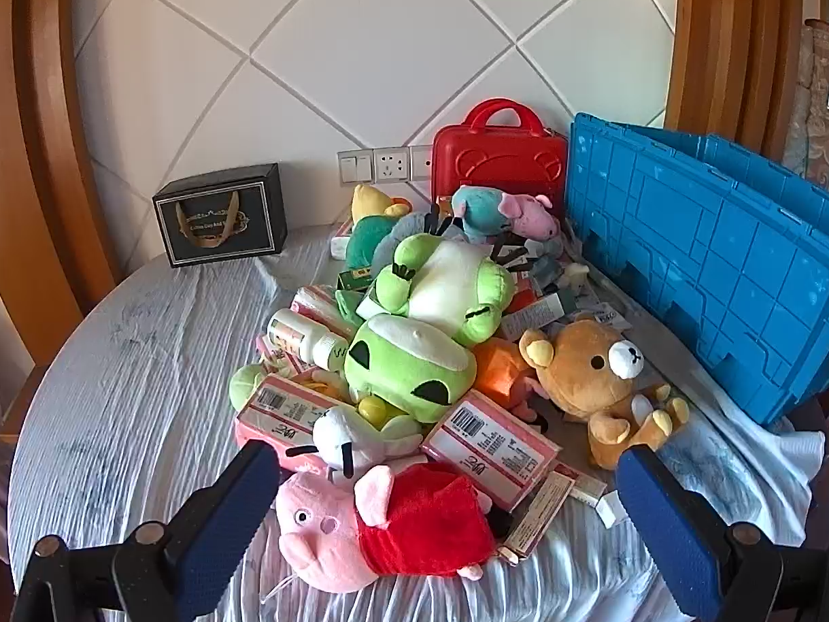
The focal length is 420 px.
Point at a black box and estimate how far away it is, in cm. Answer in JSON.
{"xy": [190, 207], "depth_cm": 71.7}
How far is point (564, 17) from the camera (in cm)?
75.1
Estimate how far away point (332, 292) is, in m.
0.564
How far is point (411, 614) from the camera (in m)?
0.325
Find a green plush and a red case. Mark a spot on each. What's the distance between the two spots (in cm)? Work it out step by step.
Green plush: pixel (405, 361), depth ≈ 41.4 cm
Red case: pixel (522, 158), depth ≈ 79.3 cm
Offset across the image ≈ 42.2 cm
Depth offset = 79.3 − 41.4 = 37.9 cm
Total distance = √(offset across the image² + depth offset²) = √(42.2² + 37.9²) = 56.7 cm
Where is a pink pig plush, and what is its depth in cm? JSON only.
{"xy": [417, 520], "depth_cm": 32.7}
